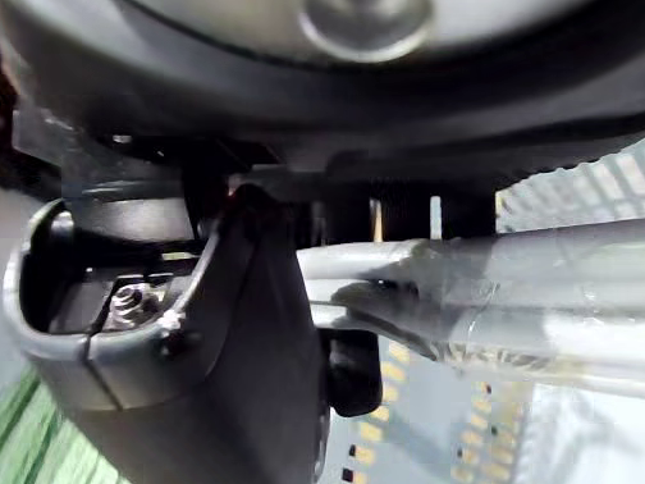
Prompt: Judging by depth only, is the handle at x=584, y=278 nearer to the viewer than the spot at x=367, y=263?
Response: yes

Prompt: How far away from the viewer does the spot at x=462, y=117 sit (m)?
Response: approximately 0.05 m

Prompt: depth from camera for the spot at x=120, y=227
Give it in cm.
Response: approximately 6 cm

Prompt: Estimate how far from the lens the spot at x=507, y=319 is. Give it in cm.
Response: approximately 7 cm

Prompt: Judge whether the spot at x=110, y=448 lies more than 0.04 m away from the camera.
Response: yes

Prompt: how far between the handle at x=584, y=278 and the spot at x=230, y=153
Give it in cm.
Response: approximately 6 cm

